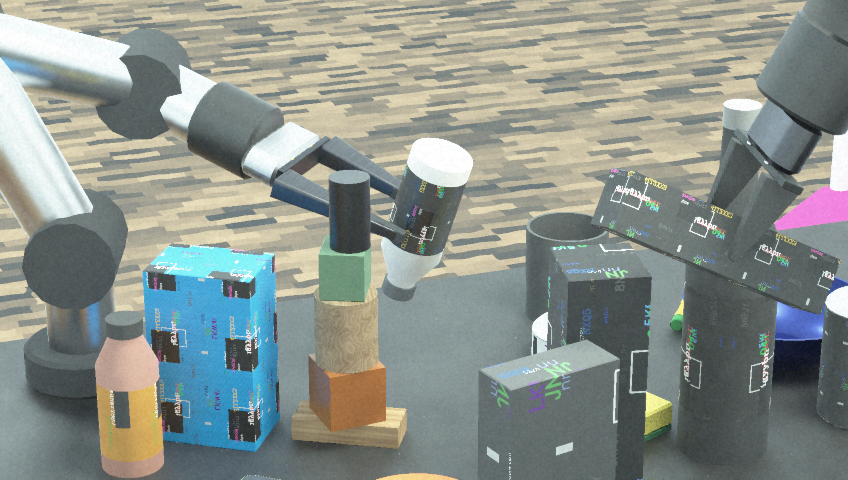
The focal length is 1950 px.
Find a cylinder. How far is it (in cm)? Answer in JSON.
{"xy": [346, 334], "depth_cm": 160.0}
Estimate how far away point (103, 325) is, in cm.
173.4
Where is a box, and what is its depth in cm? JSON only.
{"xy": [214, 344], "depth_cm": 160.8}
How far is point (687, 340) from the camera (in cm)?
159.8
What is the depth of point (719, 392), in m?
1.59
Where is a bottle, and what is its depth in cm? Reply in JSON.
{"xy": [424, 213], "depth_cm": 168.9}
